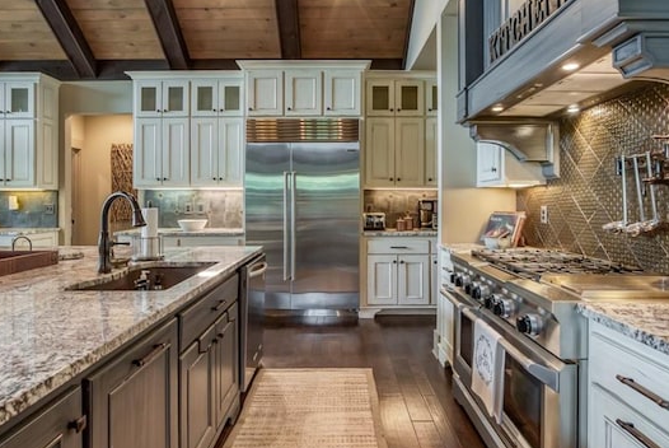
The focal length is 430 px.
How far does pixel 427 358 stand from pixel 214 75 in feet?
12.7

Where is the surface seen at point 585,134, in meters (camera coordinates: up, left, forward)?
(0.51, -1.44, 2.42)

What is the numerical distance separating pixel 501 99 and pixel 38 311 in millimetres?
2100

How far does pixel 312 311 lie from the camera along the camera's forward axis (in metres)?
4.78

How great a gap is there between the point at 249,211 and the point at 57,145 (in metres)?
2.79

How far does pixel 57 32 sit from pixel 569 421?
6056 mm

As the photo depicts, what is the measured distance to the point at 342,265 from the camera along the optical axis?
184 inches

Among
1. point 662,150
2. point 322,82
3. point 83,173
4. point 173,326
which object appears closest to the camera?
point 173,326

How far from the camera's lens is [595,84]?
1910mm

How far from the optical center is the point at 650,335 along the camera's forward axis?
108 centimetres

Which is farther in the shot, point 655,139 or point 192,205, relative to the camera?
point 192,205

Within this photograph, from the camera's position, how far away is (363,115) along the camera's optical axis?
477cm

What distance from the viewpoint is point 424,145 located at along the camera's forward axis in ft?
16.1

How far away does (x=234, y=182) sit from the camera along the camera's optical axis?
501 cm

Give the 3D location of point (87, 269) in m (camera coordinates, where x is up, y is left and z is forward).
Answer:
(-0.22, 1.19, 2.08)

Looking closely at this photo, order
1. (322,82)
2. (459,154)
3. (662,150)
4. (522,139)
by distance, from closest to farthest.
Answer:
(662,150)
(522,139)
(459,154)
(322,82)

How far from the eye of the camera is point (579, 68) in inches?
62.9

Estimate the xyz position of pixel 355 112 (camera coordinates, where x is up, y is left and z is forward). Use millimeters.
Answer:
(1237, -233, 4699)

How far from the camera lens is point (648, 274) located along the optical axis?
6.08 ft

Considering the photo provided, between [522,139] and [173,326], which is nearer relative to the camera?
[173,326]

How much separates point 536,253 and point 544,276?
823 millimetres

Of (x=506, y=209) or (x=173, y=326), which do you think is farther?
(x=506, y=209)

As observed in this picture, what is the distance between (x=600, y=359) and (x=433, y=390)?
5.52 ft
